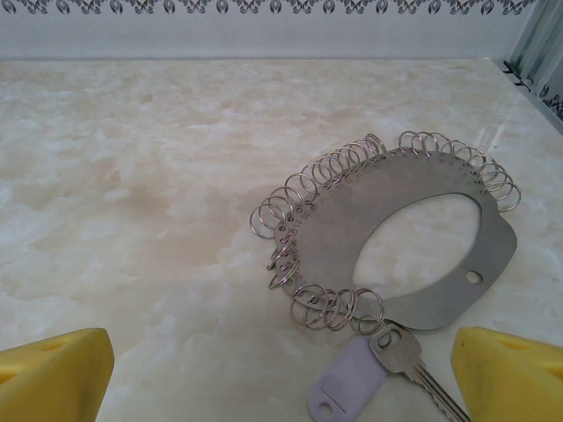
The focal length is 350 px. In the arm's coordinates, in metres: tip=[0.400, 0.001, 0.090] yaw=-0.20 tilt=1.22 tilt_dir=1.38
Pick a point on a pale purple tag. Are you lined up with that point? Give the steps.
Pale purple tag: pixel (339, 396)
Going straight down, the gripper lands at: (285, 421)
Gap right in the picture ~ 0.024 m
Gap up in the picture ~ 0.010 m
Picture right, in the arm's axes = (cos(yaw), sin(yaw)) = (cos(-0.20), sin(-0.20)) = (0.980, -0.199)
Picture up, in the arm's axes = (-sin(yaw), cos(yaw)) = (0.199, 0.980)
Move = gap right * picture right + gap up * picture up = 0.024 * (0.980, -0.199) + 0.010 * (0.199, 0.980) = (0.026, 0.005) m
Goal = tip + move = (0.400, 0.001) + (0.026, 0.005) = (0.426, 0.006) m
Length of the move = sqrt(0.026**2 + 0.005**2) = 0.026 m
Lined up (within 0.02 m)? 0.026 >= 0.02, so no
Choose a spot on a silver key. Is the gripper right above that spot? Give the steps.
Silver key: pixel (399, 358)
Going straight down, the gripper lands at: (285, 421)
Gap right in the picture ~ 0.056 m
Gap up in the picture ~ 0.027 m
Picture right, in the arm's axes = (cos(yaw), sin(yaw)) = (cos(-0.20), sin(-0.20)) = (0.980, -0.199)
Picture up, in the arm's axes = (-sin(yaw), cos(yaw)) = (0.199, 0.980)
Move = gap right * picture right + gap up * picture up = 0.056 * (0.980, -0.199) + 0.027 * (0.199, 0.980) = (0.060, 0.015) m
Goal = tip + move = (0.400, 0.001) + (0.060, 0.015) = (0.460, 0.016) m
Length of the move = sqrt(0.060**2 + 0.015**2) = 0.062 m
Lined up (within 0.02 m)? 0.062 >= 0.02, so no
